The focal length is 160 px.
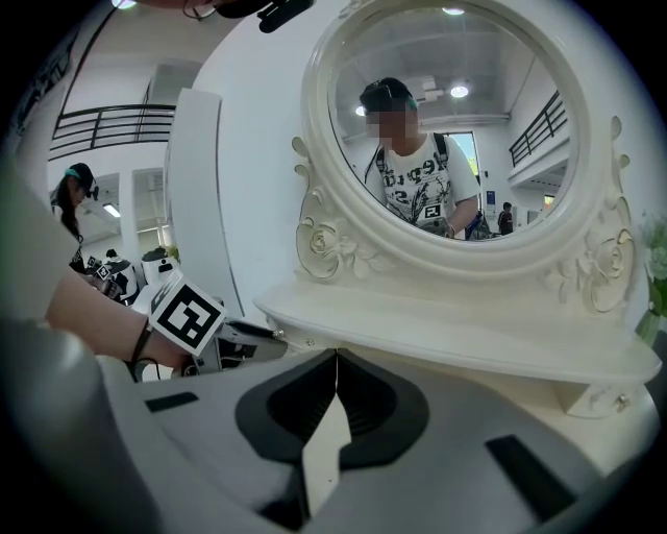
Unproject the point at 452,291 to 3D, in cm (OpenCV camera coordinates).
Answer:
(17.5, 3.4, 20.4)

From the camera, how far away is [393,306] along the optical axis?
24.2 centimetres

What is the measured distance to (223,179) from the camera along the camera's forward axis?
2.053 feet

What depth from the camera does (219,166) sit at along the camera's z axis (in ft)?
2.068

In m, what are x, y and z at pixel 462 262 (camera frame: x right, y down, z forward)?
(0.167, -0.009, 0.176)

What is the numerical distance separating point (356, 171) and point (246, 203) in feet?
1.591

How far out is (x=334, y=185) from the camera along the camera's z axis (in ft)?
0.827

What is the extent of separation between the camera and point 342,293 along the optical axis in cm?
30.0

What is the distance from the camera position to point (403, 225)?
21.3 centimetres

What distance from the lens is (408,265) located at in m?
0.234

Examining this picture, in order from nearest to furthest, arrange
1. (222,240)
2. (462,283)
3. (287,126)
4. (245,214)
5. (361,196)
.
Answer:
1. (462,283)
2. (361,196)
3. (287,126)
4. (245,214)
5. (222,240)

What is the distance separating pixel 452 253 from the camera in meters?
0.181

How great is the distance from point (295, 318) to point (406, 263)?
0.189 m

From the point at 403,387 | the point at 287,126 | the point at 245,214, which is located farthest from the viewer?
the point at 245,214

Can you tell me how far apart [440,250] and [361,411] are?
0.202 meters

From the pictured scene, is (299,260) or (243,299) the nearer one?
(299,260)

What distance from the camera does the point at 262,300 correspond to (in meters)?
0.291

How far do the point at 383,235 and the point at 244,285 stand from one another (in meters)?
0.763

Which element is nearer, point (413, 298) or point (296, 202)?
point (413, 298)

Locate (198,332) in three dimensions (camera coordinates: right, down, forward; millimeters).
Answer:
(-150, 69, 134)

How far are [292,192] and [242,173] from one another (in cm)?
32.6

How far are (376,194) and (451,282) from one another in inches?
6.94

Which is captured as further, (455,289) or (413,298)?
(413,298)
